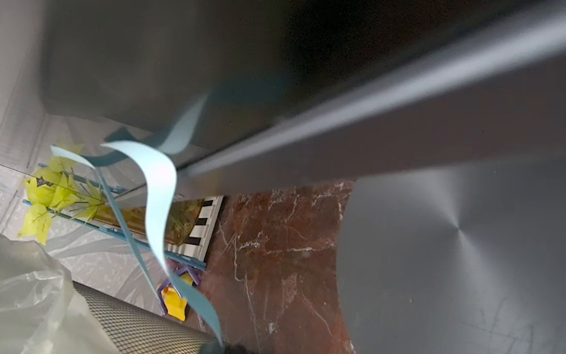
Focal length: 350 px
depth of the spot at pixel (452, 290): 0.22 meters
depth of the spot at pixel (469, 275): 0.21 meters
depth of the spot at pixel (354, 239): 0.29 meters
depth of the spot at pixel (327, 283): 0.32 meters
depth of the spot at pixel (556, 193): 0.19 meters
depth of the spot at pixel (115, 306): 0.28 meters
the spot at pixel (493, 213) distance to camera: 0.21 meters
